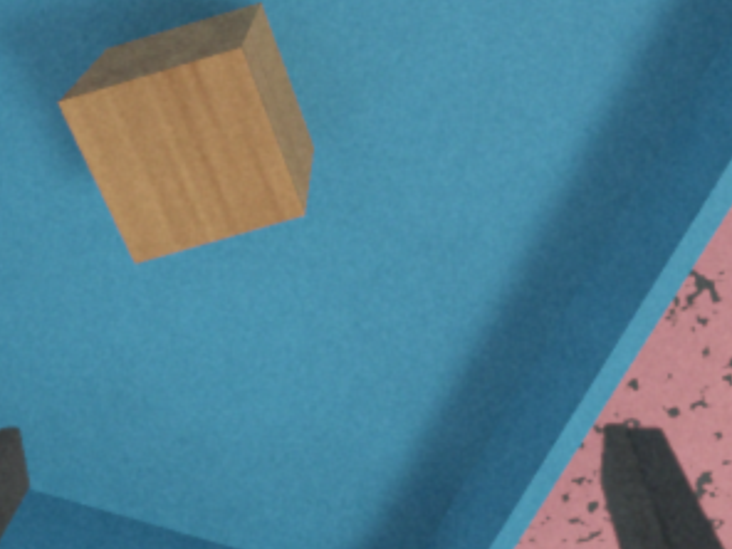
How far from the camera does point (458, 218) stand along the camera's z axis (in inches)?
9.83

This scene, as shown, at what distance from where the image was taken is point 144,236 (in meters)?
0.208

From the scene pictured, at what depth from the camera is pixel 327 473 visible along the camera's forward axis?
11.51 inches

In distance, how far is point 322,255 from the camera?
255mm

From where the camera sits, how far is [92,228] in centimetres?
25.1

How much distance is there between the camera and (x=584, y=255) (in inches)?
10.05

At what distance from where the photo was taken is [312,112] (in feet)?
0.770

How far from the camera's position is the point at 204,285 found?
0.852ft

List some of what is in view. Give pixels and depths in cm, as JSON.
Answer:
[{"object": "block", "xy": [194, 134], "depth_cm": 19.6}]
